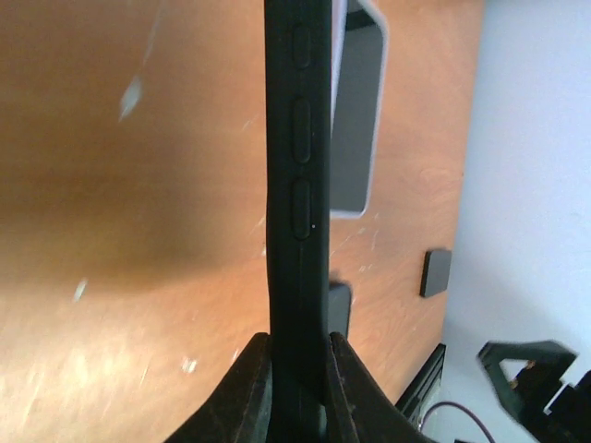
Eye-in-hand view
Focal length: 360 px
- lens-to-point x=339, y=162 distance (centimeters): 24.4
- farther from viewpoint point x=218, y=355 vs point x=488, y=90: point x=488, y=90
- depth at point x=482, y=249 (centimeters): 71.2
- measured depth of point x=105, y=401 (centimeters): 13.8
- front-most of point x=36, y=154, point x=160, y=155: point x=36, y=154
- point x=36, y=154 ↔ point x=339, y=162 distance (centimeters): 17.5
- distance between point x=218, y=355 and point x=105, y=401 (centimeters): 6.0
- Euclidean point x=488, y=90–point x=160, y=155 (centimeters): 74.1
